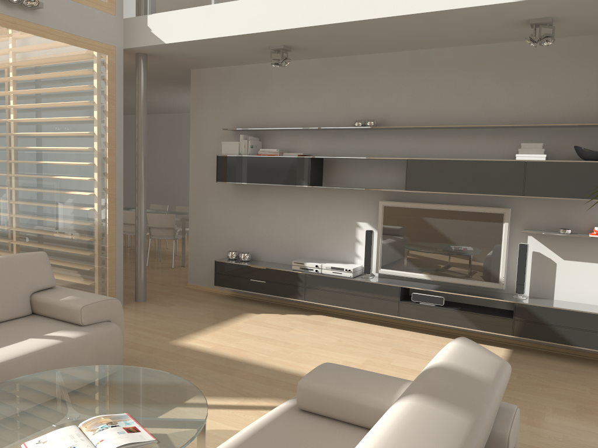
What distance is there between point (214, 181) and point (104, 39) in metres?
1.95

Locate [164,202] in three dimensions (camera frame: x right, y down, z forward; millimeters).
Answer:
(-3054, -484, 11748)

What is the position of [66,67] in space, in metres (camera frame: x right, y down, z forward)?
(-2.14, -1.44, 4.77)

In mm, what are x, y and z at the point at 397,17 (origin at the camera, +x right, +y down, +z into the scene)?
(756, -1582, 3957)

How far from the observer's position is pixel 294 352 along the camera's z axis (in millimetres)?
4322

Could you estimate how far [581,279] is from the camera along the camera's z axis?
14.5 feet

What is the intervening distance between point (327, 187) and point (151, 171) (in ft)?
25.1

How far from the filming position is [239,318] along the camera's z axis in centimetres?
526

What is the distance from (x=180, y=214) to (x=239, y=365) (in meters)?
4.77

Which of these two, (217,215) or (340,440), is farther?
(217,215)

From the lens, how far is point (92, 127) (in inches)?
200

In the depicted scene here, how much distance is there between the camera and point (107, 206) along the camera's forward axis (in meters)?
5.30

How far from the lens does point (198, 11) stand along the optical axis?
15.8 feet

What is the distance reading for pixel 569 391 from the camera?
12.1 ft

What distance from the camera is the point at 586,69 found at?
4.30 metres

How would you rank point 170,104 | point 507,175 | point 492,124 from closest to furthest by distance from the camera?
point 507,175 → point 492,124 → point 170,104

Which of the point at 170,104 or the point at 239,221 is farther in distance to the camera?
the point at 170,104

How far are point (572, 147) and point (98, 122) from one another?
4376mm

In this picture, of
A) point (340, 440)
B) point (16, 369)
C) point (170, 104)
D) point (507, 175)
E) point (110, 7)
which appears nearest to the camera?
point (340, 440)

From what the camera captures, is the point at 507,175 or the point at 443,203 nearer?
the point at 507,175

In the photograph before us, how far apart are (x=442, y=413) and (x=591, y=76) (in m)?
3.87

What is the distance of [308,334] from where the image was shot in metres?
4.80

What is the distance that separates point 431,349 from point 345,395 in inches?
98.9
